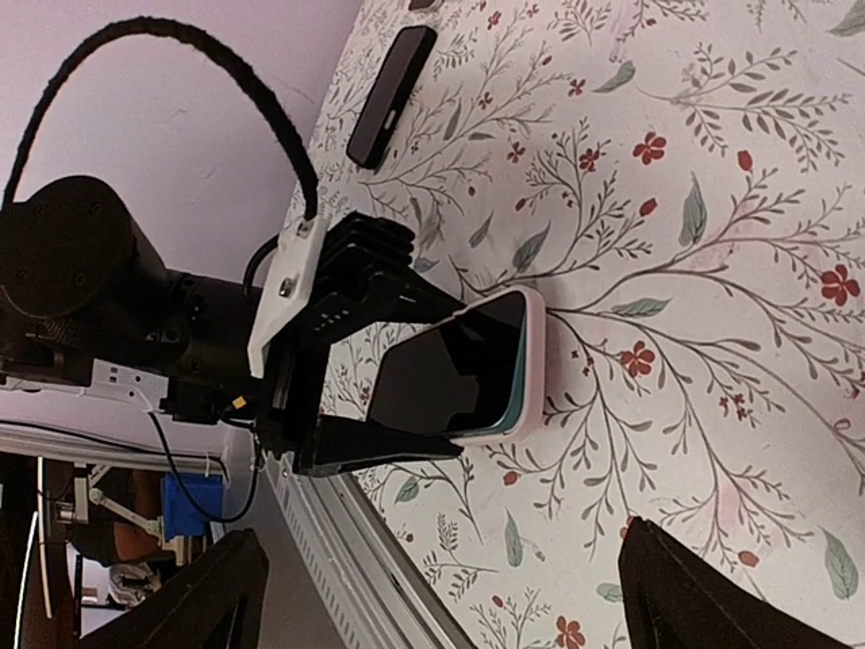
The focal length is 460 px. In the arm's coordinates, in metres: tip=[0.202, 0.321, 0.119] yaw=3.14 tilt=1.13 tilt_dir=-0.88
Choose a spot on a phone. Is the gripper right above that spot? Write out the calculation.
Phone: pixel (410, 50)
Spot straight below the gripper: (669, 505)
Offset right in the image ≈ -0.147 m
Offset up in the image ≈ 0.381 m
Image right, in the arm's axes = (cos(yaw), sin(yaw)) = (cos(3.14), sin(3.14)) = (-1.000, 0.002)
Image up, in the arm's axes = (-sin(yaw), cos(yaw)) = (-0.002, -1.000)
Move = offset right × image right + offset up × image up = -0.147 × (-1.000, 0.002) + 0.381 × (-0.002, -1.000) = (0.146, -0.381) m
New position = tip + move = (0.202, 0.321) + (0.146, -0.381) = (0.348, -0.060) m
Length of the move = √(0.146² + (-0.381)²) = 0.408 m
Lined up (within 0.02 m)? 0.408 ≥ 0.02, so no
